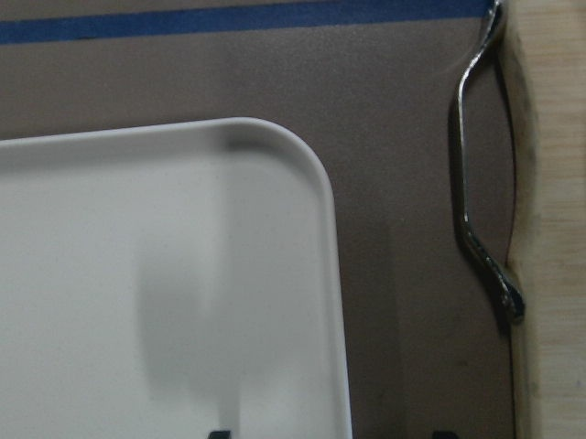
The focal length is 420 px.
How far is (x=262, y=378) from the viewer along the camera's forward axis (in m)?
0.162

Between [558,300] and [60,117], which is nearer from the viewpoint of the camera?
[558,300]

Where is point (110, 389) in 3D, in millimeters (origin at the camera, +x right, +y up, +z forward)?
(-72, -67, 166)

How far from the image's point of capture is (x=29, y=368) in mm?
169

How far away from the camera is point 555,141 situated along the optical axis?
143 mm

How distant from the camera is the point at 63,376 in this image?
0.168 meters

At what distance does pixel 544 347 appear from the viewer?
0.142 metres

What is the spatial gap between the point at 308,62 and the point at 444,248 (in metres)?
0.089

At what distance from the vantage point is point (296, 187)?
16.4cm

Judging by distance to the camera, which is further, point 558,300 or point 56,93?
point 56,93

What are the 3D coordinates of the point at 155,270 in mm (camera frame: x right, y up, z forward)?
(-55, -21, 167)

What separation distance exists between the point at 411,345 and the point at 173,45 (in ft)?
0.491

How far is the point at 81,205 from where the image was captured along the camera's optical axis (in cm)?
17.0

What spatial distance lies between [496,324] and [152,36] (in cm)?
17.4

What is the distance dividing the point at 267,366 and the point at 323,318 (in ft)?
0.093

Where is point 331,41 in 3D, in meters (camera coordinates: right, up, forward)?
(0.015, 0.069, 0.165)

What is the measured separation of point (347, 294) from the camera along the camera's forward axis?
161 mm

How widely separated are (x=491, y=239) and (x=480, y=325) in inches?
1.27

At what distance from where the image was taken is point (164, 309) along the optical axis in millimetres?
166

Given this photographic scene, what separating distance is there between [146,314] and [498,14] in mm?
172
